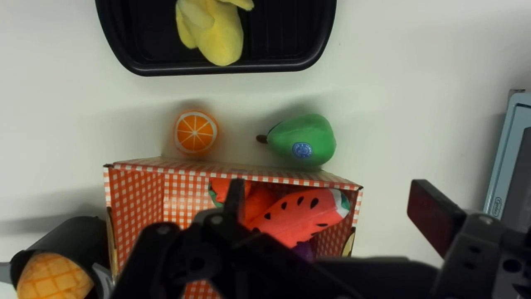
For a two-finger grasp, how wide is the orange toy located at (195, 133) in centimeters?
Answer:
About 5.1 centimetres.
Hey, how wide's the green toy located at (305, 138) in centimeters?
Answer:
I'd put it at 7.3 centimetres.
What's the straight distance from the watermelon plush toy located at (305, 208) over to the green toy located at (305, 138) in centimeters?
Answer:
Straight line: 7.8 centimetres.
